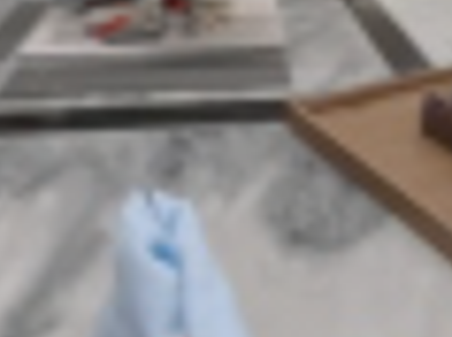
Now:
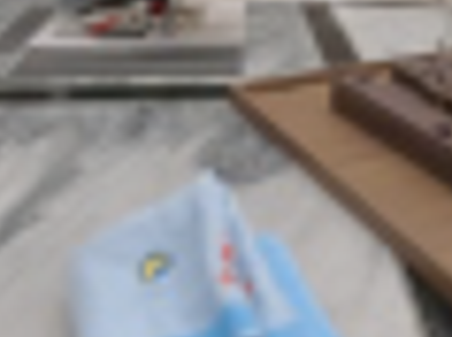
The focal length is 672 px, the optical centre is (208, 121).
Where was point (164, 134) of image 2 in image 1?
[211, 176]
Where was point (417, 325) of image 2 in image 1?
out of view
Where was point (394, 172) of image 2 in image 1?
out of view
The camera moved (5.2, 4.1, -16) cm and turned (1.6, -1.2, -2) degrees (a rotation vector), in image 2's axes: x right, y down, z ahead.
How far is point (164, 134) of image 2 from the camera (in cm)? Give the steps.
Same point in image 1: (211, 176)
Lens distortion: small
Corrected for the turn = (211, 176) rotated by (-1.6, 1.2, 2) degrees = (223, 195)
Shift in y = 195 − 134 = 61 px
Pixels from centre = 195 − 121 = 74 px
Depth = (focal length × move down − pixels from centre × move ahead) ÷ shift = (672 × 4.1 − 74 × (-16)) ÷ 61 = (2755.2 − (-1184)) ÷ 61 = 3939.2 ÷ 61 = 64.6 cm
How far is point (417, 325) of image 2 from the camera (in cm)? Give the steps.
Same point in image 1: out of view, so can't triangulate
Estimated depth ≈ 38.5 cm
